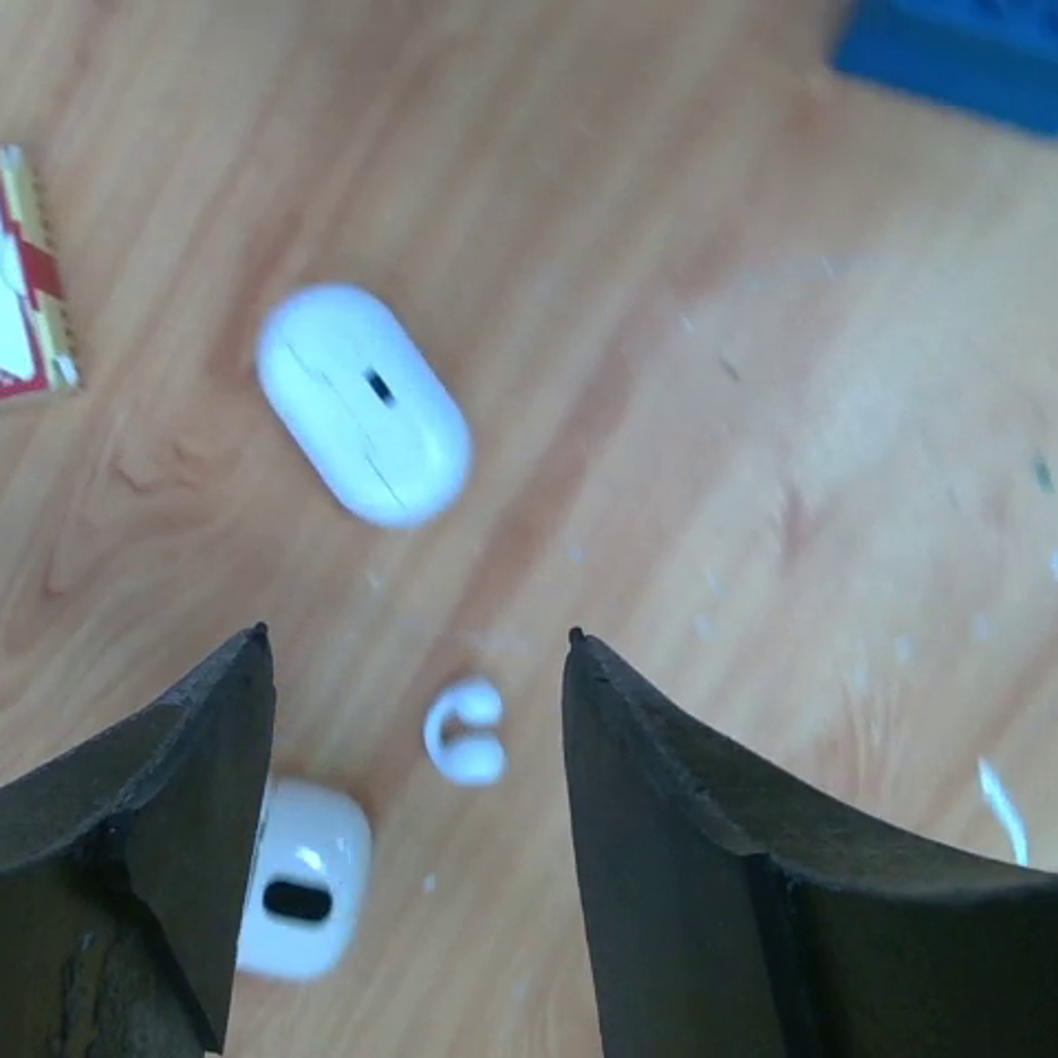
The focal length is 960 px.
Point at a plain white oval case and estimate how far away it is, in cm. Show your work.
Location: (353, 391)
Edges: (288, 298), (439, 512)
Apparent size = √((439 − 288)² + (512 − 298)²) = 262 px
Physical size ≈ 6.7 cm
Distance from the camera = focal length × physical size / apparent size = 960 × 6.7 / 262 = 24.5 cm
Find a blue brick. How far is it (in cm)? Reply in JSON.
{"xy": [1023, 60], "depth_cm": 21.8}
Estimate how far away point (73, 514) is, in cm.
27.5
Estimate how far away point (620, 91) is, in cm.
25.5
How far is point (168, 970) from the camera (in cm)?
8.7
